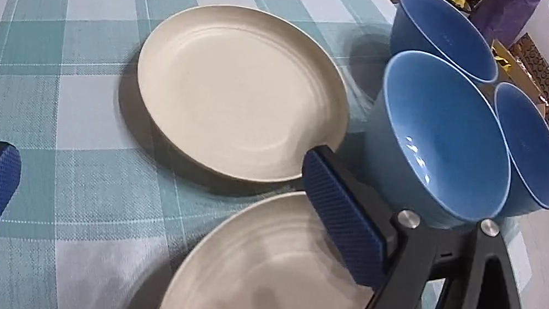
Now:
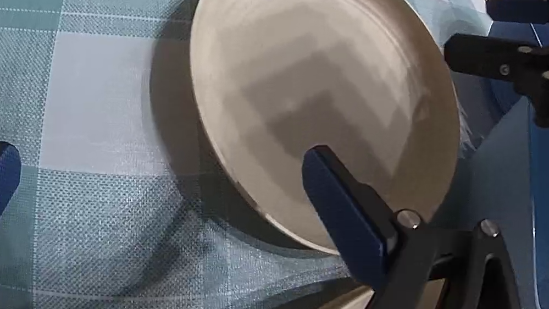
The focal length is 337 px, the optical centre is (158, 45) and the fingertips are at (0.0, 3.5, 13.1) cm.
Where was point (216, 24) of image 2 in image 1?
[157, 61]
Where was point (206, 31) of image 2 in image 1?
[149, 66]
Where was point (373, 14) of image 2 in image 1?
[276, 43]
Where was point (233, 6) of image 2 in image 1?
[167, 49]
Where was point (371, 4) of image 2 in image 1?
[274, 37]
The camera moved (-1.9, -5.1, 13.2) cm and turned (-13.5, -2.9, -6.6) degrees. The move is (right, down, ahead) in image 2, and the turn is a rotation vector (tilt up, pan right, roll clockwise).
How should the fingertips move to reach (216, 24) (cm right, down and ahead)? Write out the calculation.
Match in image 1: (157, 61)
Lens distortion: small
Without the rotation = (157, 61) rotated by (13.5, 2.9, 6.6) degrees = (177, -18)
Disparity in y = -18 − 24 = -42 px
Pixels from centre = -18 − 45 = -63 px
Depth = (focal length × move down − pixels from centre × move ahead) ÷ disparity = (337 × (-5.1) − (-63) × 13.2) ÷ (-42) = (-1718.7 − (-831.6)) ÷ (-42) = -887.1 ÷ (-42) = 21.1 cm
Right of the camera = (x − centre x) × depth ÷ focal length = (216 − 158) × 21.1 ÷ 337 = 3.6 cm
Down from the camera = (y − centre y) × depth ÷ focal length = (24 − 45) × 21.1 ÷ 337 = -1.3 cm
Offset = (right, down, depth) − fingertips = (3.6, -1.3, 21.1) − (0.0, 3.5, 13.1) = (3.6, -4.8, 8.0) cm
Between the fingers? no
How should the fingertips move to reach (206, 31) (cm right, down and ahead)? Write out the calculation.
Match in image 1: (149, 66)
Lens distortion: small
Without the rotation = (149, 66) rotated by (13.5, 2.9, 6.6) degrees = (168, -14)
Disparity in y = -14 − 31 = -45 px
Pixels from centre = -14 − 45 = -59 px
Depth = (focal length × move down − pixels from centre × move ahead) ÷ disparity = (337 × (-5.1) − (-59) × 13.2) ÷ (-45) = (-1718.7 − (-778.8)) ÷ (-45) = -939.9 ÷ (-45) = 20.9 cm
Right of the camera = (x − centre x) × depth ÷ focal length = (206 − 158) × 20.9 ÷ 337 = 3.0 cm
Down from the camera = (y − centre y) × depth ÷ focal length = (31 − 45) × 20.9 ÷ 337 = -0.9 cm
Offset = (right, down, depth) − fingertips = (3.0, -0.9, 20.9) − (0.0, 3.5, 13.1) = (3.0, -4.4, 7.8) cm
Between the fingers? no
